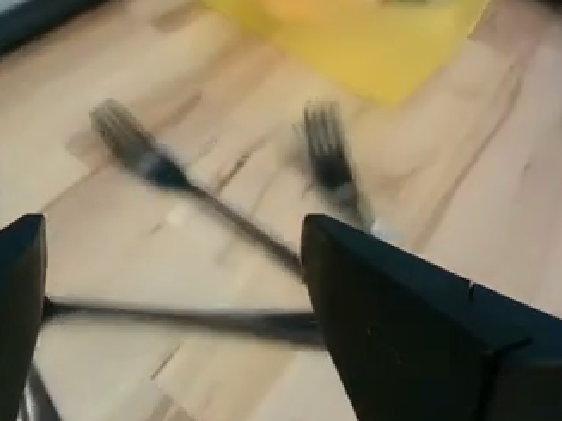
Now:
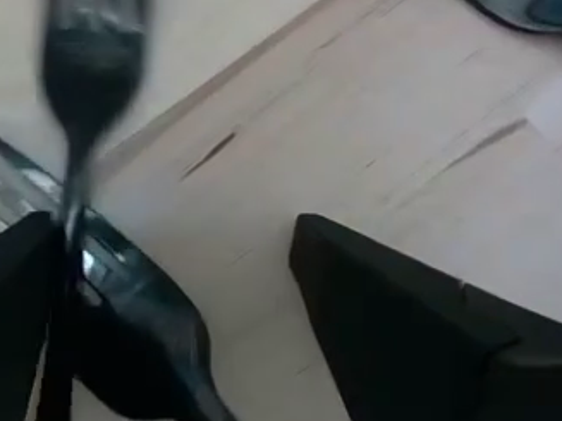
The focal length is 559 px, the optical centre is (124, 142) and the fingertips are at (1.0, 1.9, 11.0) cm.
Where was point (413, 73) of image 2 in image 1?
[118, 204]
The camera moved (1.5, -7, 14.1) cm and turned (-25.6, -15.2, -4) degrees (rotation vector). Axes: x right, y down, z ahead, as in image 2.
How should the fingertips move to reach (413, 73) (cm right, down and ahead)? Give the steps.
Match in image 1: (118, 204)
Lens distortion: small
Without the rotation = (118, 204) rotated by (25.6, 15.2, 4) degrees = (280, -52)
Parallax in x = 280 - 413 = -133 px
Pixels from centre = 280 - 124 = 156 px
Depth = (focal length * move right - pixels from centre * move ahead) / parallax = (559 * 1.5 - 156 * 14.1) / (-133) = (838.5 - 2199.6) / (-133) = -1361.1 / (-133) = 10.2 cm
Right of the camera = (x - centre x) * depth / focal length = (413 - 124) * 10.2 / 559 = 5.3 cm
Down from the camera = (y - centre y) * depth / focal length = (73 - 142) * 10.2 / 559 = -1.3 cm
From the fingertips = (right, down, depth) - fingertips = (5.3, -1.3, 10.2) - (1.0, 1.9, 11.0) = (4.3, -3.2, -0.8) cm
Between the fingers? no
